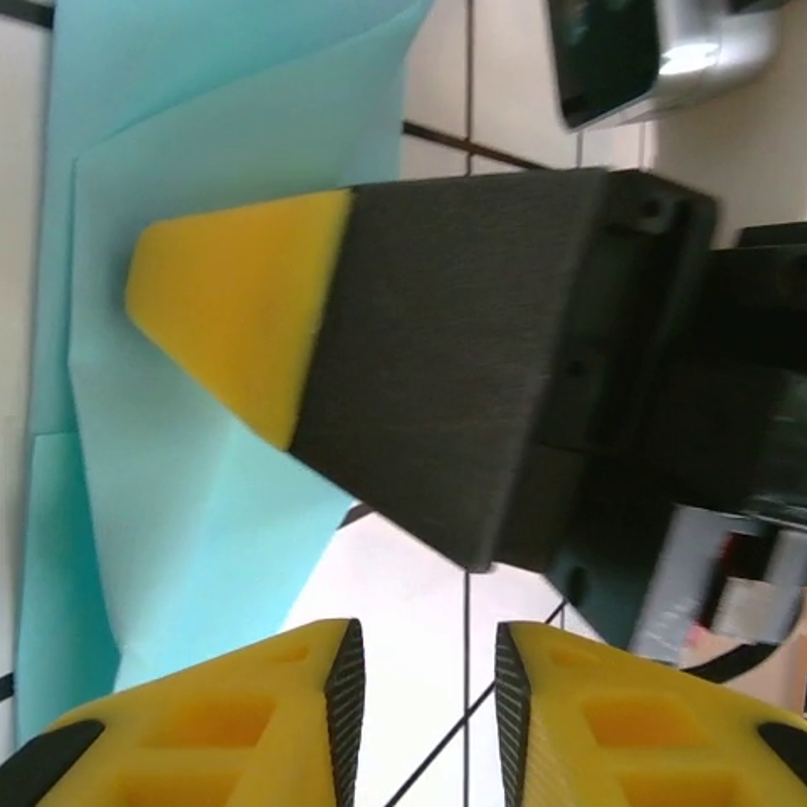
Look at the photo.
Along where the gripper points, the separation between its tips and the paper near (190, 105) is 6.3 centimetres.
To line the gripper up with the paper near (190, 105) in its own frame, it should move 4.4 centimetres left and 6.8 centimetres up.
